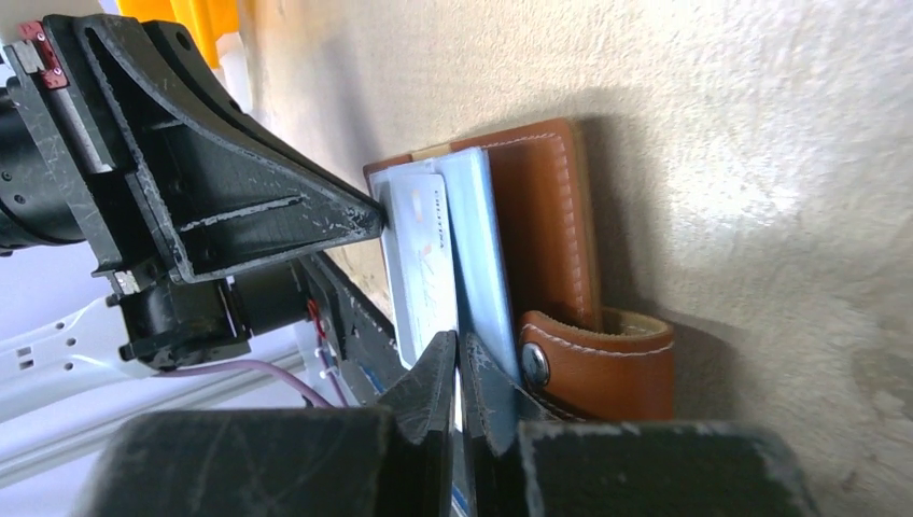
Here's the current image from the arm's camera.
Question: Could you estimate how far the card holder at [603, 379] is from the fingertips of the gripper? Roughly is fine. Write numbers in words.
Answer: Seven centimetres

